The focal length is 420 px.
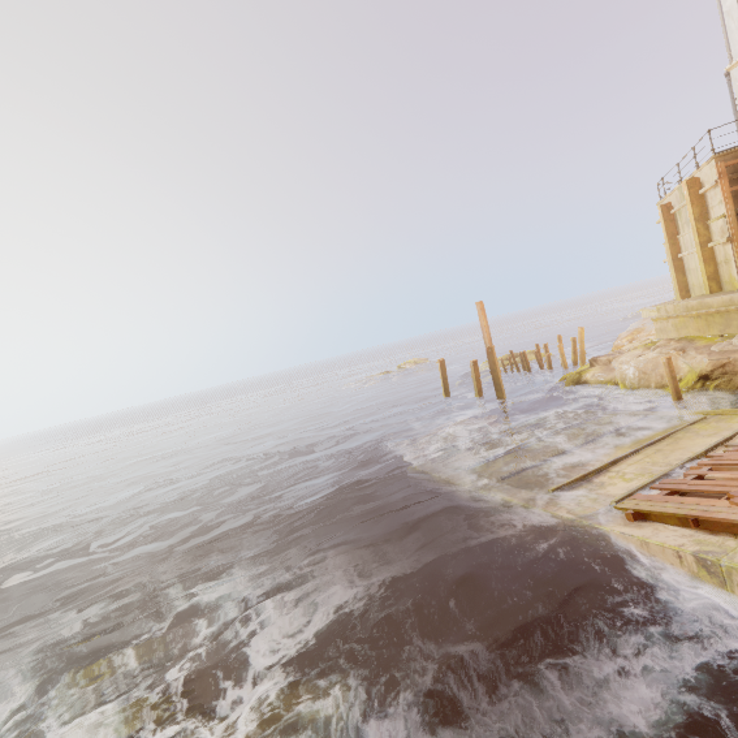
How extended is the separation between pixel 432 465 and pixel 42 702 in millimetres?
10736

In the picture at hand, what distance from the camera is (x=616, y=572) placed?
23.0 ft

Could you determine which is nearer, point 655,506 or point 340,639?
point 655,506

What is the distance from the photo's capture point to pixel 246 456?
27.9 m

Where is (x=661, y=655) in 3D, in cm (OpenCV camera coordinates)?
(387, 377, 550)

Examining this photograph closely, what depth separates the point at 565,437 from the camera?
510 inches

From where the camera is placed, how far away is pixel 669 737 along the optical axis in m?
4.49

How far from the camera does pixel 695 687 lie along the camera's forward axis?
5.00 metres

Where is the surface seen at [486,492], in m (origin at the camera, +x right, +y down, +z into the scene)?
(2.83, 2.98, 10.07)

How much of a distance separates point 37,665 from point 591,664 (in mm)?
11396

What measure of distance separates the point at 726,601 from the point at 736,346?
442 inches

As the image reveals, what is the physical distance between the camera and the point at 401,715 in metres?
5.67

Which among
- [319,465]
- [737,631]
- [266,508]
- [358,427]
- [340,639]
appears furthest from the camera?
[358,427]

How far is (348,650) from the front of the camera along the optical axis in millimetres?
7193

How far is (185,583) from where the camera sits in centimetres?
1165

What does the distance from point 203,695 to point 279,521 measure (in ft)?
25.7

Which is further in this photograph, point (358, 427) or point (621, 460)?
point (358, 427)

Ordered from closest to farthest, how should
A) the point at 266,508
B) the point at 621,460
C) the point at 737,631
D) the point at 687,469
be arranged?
1. the point at 737,631
2. the point at 687,469
3. the point at 621,460
4. the point at 266,508

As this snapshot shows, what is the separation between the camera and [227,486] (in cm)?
2126

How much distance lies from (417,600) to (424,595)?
203 mm

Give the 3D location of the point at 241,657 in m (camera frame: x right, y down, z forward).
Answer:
(-2.25, 5.11, 7.50)

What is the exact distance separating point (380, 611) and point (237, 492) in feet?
42.9

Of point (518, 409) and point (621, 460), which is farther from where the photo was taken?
point (518, 409)
